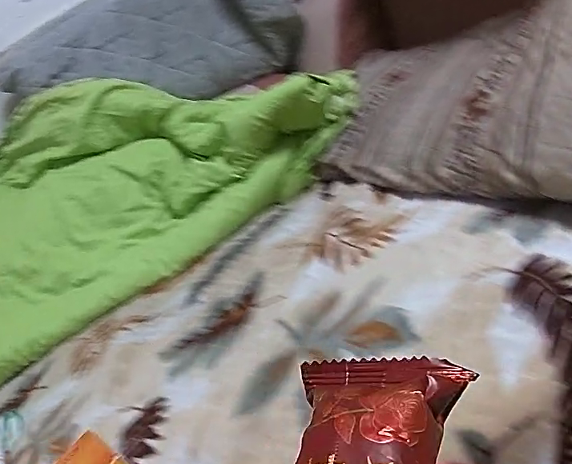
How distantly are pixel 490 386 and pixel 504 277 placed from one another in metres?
0.109

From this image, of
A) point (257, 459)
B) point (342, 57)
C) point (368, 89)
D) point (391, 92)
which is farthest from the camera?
point (342, 57)

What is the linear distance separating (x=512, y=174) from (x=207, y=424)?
1.171ft

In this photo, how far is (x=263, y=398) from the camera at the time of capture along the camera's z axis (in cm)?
35.9

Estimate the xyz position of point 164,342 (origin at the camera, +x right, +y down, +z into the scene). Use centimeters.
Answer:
(-14.2, 12.2, 55.1)

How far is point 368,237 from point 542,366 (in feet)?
0.913

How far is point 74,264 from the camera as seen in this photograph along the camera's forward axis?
80.1 centimetres

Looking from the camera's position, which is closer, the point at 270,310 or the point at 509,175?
the point at 509,175

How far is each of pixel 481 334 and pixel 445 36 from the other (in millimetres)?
657

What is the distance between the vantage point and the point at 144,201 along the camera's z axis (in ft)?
2.833

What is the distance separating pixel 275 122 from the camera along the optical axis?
774mm

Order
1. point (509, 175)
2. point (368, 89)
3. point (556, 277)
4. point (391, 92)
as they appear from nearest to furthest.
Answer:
point (556, 277), point (509, 175), point (391, 92), point (368, 89)

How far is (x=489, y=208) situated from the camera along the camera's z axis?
1.585ft

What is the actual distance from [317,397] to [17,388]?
0.721 meters

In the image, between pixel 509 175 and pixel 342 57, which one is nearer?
pixel 509 175

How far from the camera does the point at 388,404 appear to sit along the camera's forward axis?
0.107 m

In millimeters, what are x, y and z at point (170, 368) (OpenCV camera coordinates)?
(-122, 136, 487)

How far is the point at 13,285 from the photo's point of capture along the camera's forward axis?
0.795m

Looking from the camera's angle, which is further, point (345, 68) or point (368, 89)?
point (345, 68)

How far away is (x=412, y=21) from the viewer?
878 mm

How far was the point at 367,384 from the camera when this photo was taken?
0.388 feet

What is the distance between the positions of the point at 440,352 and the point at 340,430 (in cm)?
24.5

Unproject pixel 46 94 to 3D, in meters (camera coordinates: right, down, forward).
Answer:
(-0.500, -0.324, 0.933)
